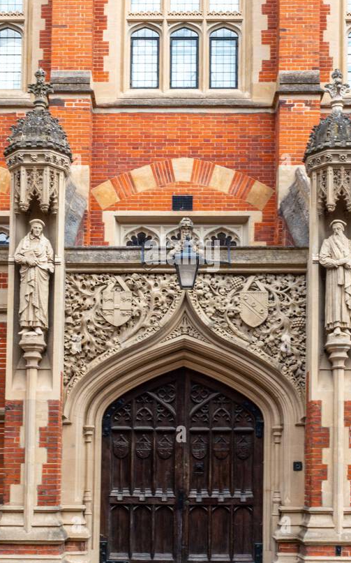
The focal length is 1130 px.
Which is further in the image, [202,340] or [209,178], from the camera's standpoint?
[209,178]

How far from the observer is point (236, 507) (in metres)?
13.6

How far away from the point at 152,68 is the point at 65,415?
22.2 feet

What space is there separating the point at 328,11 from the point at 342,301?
6.56 meters

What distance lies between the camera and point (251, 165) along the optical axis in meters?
17.5

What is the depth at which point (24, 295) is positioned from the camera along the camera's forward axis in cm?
1317

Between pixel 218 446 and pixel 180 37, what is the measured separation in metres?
7.25

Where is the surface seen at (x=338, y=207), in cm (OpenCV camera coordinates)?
(191, -87, 1334)

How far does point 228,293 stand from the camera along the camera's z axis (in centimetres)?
1357

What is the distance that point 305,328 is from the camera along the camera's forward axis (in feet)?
44.2

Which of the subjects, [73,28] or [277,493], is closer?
[277,493]

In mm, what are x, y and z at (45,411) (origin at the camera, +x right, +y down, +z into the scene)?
(-1506, 1498, 13097)

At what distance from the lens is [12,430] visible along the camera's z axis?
43.0ft

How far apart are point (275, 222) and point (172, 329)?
4120 millimetres

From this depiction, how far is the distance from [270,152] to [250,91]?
1035mm

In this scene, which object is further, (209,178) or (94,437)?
(209,178)

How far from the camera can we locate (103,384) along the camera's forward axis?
534 inches

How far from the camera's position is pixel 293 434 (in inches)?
529

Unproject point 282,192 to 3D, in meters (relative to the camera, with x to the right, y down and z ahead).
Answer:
(1.58, -1.31, 16.75)

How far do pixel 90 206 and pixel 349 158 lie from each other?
5.23 metres

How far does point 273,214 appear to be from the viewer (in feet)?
56.2
